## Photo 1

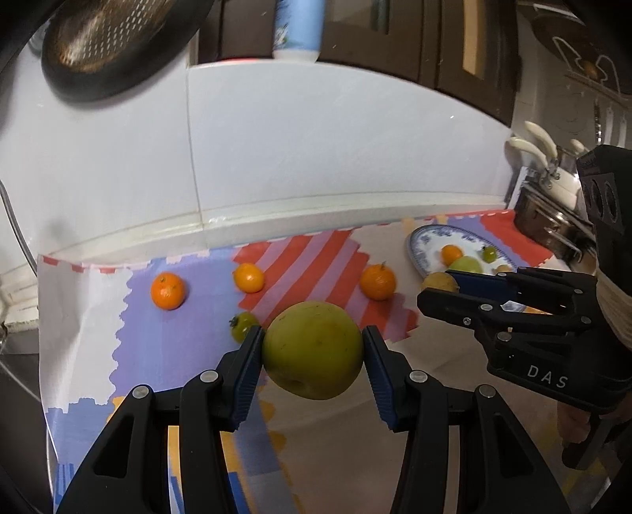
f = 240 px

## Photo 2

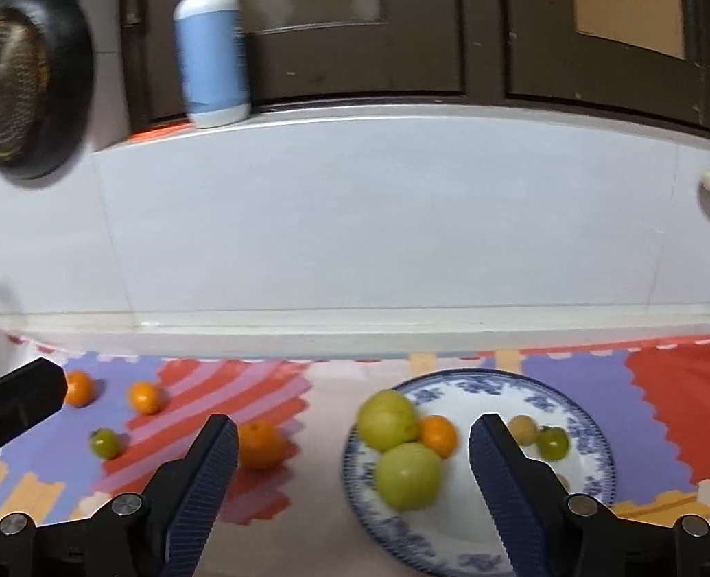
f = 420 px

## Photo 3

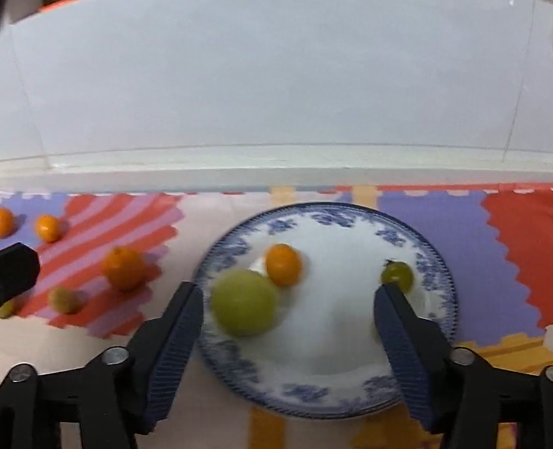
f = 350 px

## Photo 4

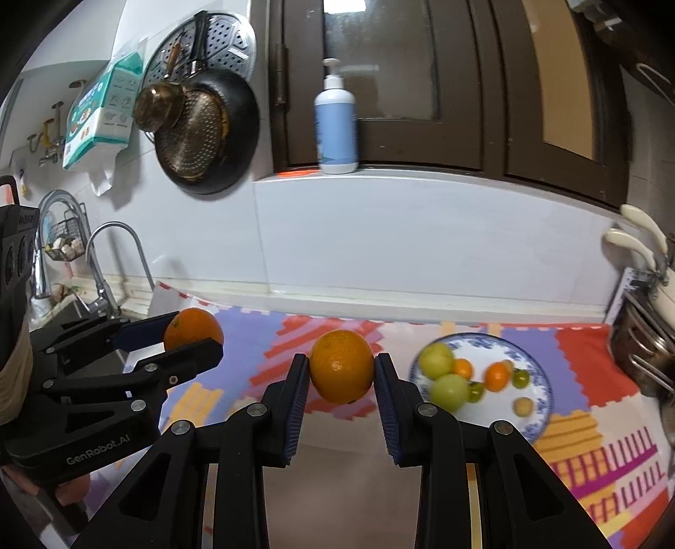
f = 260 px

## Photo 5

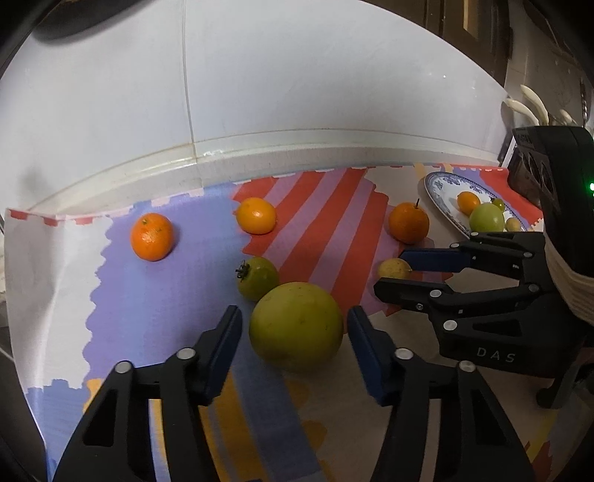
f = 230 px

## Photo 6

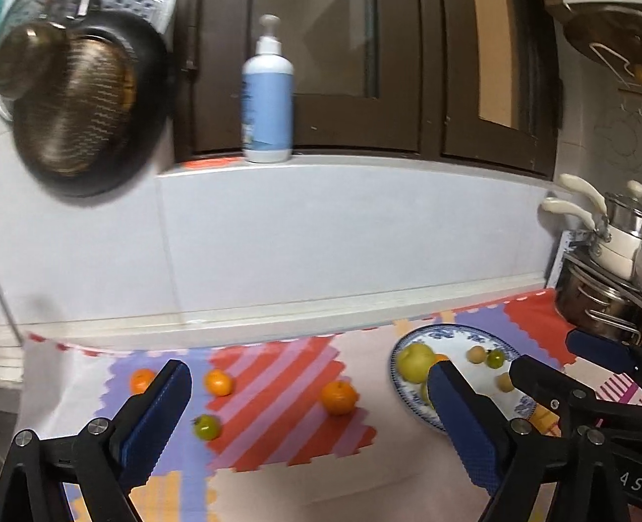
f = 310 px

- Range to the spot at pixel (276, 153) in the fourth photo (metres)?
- ~0.404 m
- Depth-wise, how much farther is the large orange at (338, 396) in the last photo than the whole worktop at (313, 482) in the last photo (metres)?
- ~0.070 m
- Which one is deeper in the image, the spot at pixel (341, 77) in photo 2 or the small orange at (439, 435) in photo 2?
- the spot at pixel (341, 77) in photo 2
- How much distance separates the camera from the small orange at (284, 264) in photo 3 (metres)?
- ~0.276 m
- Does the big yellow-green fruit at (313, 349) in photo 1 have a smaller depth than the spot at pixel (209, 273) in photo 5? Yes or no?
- yes
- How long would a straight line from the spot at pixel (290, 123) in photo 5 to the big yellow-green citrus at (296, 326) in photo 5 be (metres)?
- ~0.224 m
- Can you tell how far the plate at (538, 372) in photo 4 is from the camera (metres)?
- ~0.293 m
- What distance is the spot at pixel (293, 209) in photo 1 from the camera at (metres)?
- ~0.327 m
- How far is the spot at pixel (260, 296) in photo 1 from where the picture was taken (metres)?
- ~0.258 m
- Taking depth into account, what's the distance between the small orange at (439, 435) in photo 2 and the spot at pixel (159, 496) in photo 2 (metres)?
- ~0.260 m
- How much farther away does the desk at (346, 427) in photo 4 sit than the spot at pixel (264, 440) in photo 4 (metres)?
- ~0.211 m
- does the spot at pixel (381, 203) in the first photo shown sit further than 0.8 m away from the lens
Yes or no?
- no
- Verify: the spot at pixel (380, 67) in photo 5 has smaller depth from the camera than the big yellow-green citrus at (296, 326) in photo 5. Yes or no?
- no
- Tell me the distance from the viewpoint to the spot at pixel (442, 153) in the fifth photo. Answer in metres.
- ~0.315 m
